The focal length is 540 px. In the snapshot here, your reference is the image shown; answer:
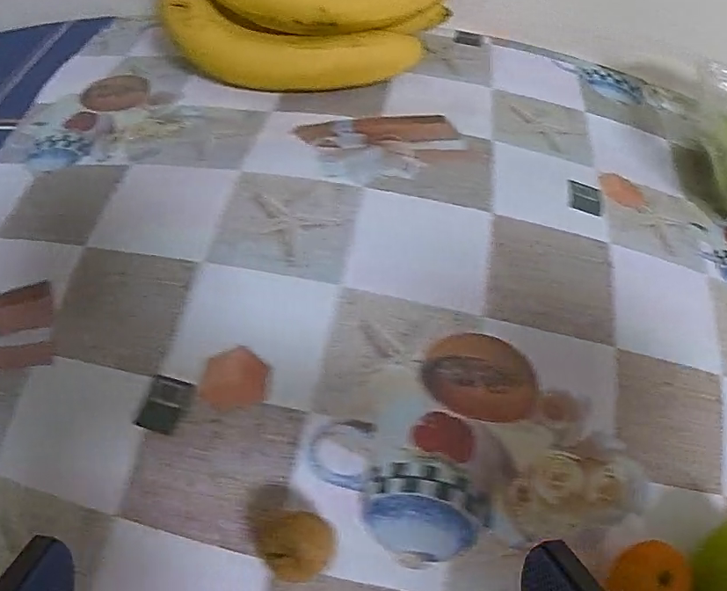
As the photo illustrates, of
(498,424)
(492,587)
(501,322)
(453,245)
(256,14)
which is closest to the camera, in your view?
(492,587)

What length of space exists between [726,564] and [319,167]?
0.894 feet

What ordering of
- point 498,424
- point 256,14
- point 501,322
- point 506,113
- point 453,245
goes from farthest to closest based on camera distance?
point 506,113, point 256,14, point 453,245, point 501,322, point 498,424

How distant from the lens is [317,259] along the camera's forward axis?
10.06 inches

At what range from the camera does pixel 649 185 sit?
1.005ft

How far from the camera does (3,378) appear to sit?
215mm

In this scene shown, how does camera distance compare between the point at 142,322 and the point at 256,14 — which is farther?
the point at 256,14

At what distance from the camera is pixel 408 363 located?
230mm

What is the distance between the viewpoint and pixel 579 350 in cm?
23.8

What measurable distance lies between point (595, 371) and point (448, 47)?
26.2 centimetres

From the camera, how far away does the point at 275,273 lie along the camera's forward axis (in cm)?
25.0

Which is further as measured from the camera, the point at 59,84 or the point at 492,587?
the point at 59,84

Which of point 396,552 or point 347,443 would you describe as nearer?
point 396,552

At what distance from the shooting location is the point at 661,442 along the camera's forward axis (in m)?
0.216

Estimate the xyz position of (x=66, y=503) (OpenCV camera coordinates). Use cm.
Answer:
(-12.3, 8.4, 18.7)

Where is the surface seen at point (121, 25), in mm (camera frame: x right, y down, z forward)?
(-196, -243, 391)

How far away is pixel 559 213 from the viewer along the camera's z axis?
0.282 metres

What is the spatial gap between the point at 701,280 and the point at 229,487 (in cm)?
27.2

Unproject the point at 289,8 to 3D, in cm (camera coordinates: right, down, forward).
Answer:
(-3.8, -17.6, 29.3)

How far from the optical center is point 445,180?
0.289 m

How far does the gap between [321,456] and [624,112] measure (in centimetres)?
32.4

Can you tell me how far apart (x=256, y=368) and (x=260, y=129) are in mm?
156

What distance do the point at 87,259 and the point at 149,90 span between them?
147 millimetres
